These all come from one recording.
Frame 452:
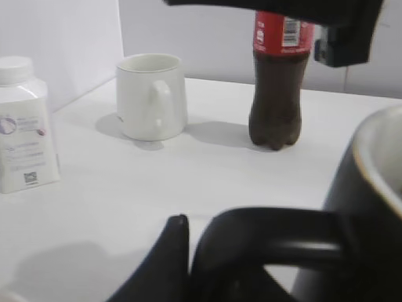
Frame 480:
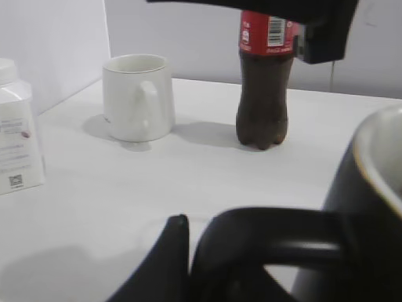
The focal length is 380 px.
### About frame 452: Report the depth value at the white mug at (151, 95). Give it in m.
0.445 metres

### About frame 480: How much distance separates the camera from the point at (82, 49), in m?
0.648 metres

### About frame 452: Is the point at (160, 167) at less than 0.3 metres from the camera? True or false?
False

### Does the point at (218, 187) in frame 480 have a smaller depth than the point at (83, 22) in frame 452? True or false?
True

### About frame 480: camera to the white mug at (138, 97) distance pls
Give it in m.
0.443 metres

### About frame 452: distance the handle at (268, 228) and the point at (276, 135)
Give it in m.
0.379 metres

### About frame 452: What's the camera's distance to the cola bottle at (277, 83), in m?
0.426 metres

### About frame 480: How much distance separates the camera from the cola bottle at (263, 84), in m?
0.428 metres

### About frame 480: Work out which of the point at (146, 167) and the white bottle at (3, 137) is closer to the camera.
The white bottle at (3, 137)

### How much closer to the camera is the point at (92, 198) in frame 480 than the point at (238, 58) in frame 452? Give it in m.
0.306 metres

